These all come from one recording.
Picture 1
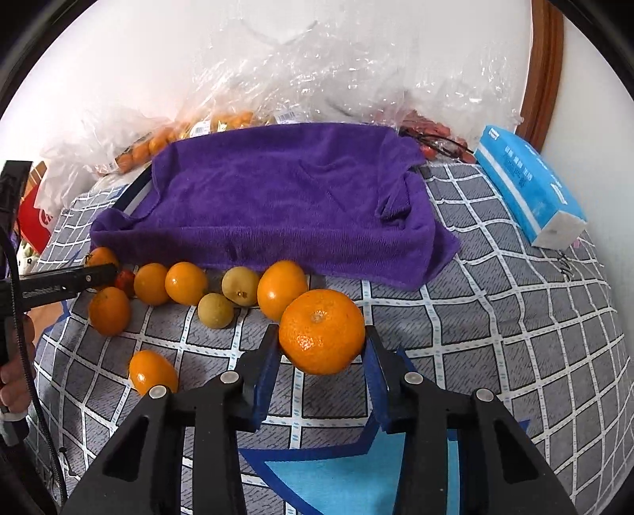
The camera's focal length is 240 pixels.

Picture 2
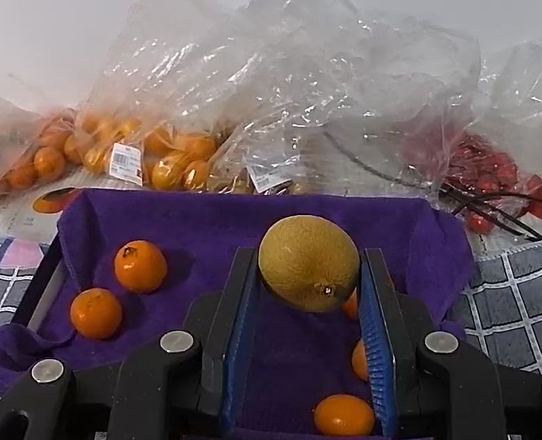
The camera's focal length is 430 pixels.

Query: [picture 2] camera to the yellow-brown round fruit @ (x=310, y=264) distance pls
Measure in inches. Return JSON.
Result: {"estimate_in": 4.3}
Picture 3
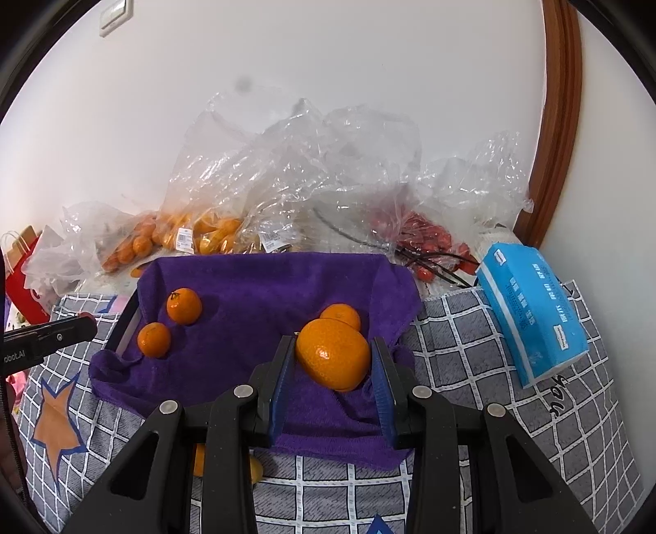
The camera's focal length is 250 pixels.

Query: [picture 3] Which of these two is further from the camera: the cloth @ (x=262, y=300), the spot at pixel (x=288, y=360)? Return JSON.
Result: {"estimate": "cloth @ (x=262, y=300)"}
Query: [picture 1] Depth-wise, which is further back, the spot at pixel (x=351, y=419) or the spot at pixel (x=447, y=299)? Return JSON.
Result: {"estimate": "spot at pixel (x=447, y=299)"}
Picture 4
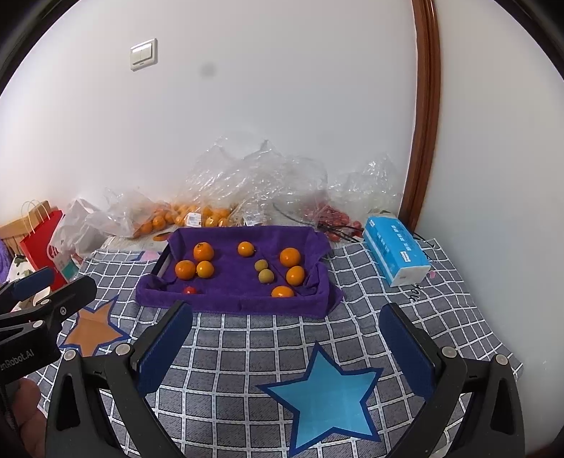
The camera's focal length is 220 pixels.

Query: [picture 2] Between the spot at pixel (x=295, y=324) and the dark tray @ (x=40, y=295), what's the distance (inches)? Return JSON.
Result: {"estimate_in": 8.5}
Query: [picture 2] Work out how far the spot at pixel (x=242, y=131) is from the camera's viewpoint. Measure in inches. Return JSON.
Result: {"estimate_in": 14.9}
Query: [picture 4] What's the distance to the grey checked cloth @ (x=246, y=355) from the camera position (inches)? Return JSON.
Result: {"estimate_in": 11.0}
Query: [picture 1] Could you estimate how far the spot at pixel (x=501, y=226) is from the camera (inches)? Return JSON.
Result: {"estimate_in": 7.3}
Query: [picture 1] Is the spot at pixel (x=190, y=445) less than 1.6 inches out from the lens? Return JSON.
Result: {"estimate": false}
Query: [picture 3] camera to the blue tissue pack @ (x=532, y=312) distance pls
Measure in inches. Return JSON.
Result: {"estimate_in": 7.2}
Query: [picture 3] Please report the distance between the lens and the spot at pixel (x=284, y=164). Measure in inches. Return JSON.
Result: {"estimate_in": 11.0}
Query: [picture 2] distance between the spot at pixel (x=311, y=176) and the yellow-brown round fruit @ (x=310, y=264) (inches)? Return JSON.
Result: {"estimate_in": 11.0}
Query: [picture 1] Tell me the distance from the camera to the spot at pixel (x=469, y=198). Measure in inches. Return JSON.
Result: {"estimate_in": 8.6}
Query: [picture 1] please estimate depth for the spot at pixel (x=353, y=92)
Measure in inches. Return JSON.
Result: {"estimate_in": 9.9}
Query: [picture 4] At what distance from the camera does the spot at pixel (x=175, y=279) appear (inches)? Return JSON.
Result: {"estimate_in": 15.6}
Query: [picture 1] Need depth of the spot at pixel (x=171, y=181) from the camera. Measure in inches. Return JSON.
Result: {"estimate_in": 10.6}
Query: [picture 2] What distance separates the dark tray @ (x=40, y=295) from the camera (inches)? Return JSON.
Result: {"estimate_in": 13.0}
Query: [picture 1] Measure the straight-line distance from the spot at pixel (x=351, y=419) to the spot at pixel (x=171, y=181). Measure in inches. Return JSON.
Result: {"estimate_in": 13.2}
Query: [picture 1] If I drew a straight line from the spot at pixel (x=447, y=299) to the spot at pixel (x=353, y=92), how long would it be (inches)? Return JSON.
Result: {"estimate_in": 10.7}
